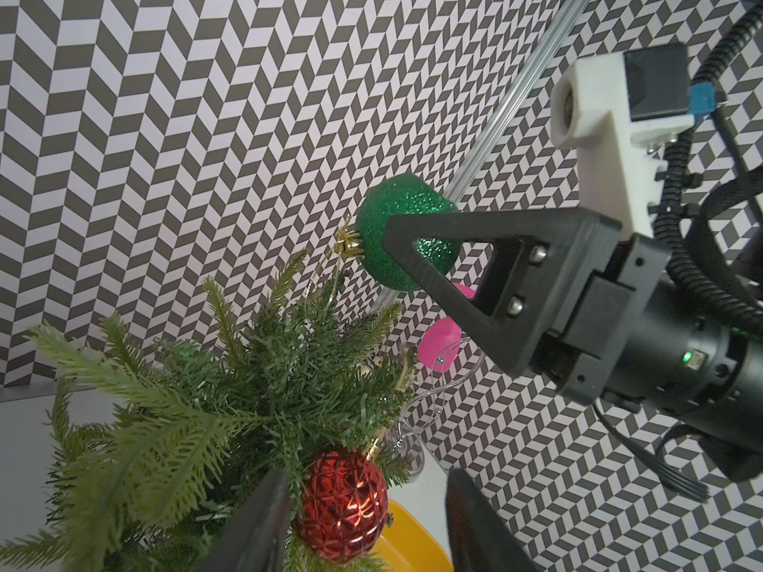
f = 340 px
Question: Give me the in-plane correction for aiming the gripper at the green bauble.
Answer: 27 mm to the right; 49 mm up

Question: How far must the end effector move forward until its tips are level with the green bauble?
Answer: 101 mm

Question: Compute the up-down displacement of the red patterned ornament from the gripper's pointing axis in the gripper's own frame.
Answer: 82 mm down

